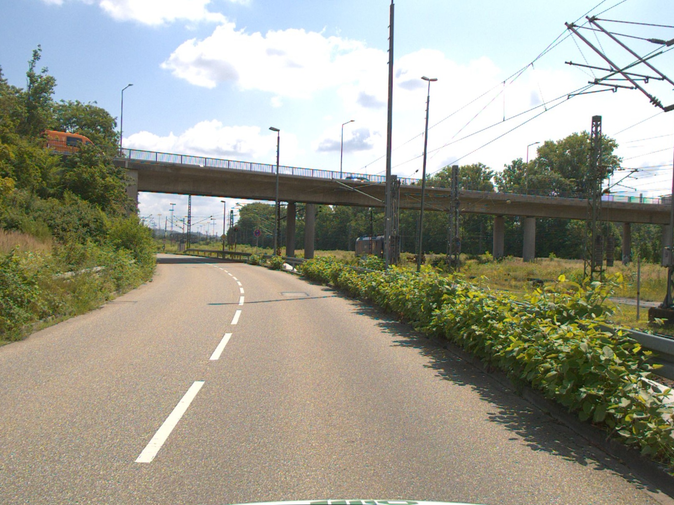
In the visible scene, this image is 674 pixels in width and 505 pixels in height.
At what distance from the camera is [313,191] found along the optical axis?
71.0 m

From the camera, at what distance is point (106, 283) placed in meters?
18.2

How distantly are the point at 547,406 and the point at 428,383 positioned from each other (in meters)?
1.52

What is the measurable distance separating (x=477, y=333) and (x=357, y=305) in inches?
394

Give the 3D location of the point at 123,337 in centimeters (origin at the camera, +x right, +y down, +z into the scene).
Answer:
(-364, 138, 1153)

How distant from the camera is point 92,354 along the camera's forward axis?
962 centimetres

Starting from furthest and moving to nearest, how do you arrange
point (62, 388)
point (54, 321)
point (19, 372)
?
1. point (54, 321)
2. point (19, 372)
3. point (62, 388)

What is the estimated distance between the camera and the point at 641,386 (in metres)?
5.50

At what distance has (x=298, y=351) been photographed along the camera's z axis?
10089mm

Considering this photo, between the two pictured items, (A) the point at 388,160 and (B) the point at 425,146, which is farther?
(B) the point at 425,146

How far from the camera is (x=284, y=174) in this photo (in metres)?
68.5

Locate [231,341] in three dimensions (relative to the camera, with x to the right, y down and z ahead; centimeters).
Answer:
(-174, 140, 1121)

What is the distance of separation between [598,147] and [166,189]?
124 ft

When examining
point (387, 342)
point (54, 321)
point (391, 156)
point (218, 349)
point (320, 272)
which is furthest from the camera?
point (320, 272)

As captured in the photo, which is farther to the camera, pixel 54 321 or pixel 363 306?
pixel 363 306

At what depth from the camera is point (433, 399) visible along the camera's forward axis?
23.1 ft

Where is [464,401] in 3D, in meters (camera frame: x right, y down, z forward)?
(1.29, 1.44, 6.90)

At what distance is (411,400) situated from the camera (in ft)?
22.9

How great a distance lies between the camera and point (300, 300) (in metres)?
19.6

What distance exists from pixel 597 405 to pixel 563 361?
1.75 feet

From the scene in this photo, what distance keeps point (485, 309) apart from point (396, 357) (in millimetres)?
1582

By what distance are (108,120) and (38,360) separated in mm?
67911

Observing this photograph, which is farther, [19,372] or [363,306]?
[363,306]
